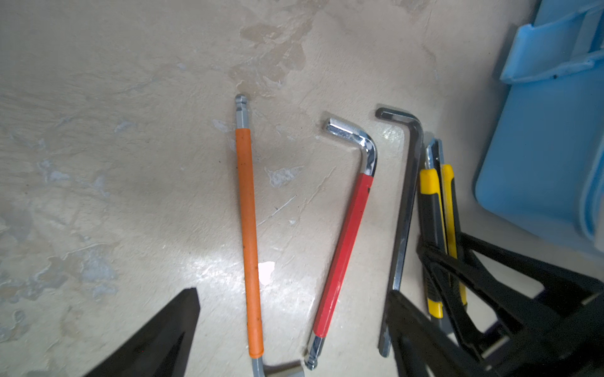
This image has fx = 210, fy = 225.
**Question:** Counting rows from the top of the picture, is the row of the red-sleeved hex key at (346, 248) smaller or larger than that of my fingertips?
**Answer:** smaller

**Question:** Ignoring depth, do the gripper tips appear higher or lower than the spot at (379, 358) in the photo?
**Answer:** higher

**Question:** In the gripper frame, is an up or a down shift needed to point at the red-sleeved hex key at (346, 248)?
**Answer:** down

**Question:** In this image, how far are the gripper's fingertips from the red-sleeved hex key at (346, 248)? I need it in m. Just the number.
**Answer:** 0.087

